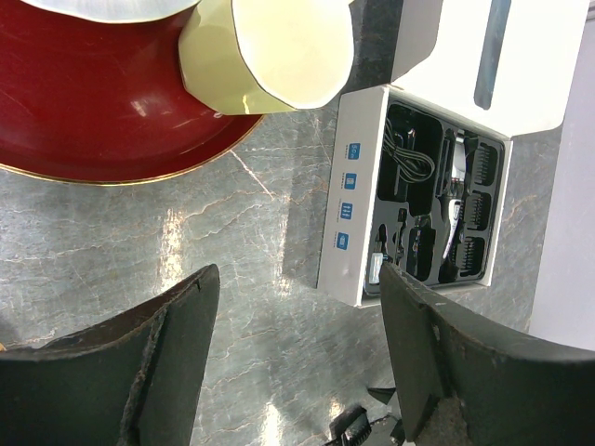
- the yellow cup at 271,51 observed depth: 18.8 cm
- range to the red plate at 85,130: 23.8 cm
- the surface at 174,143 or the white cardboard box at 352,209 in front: the surface at 174,143
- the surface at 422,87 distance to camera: 35.5 cm
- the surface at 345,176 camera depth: 36.2 cm
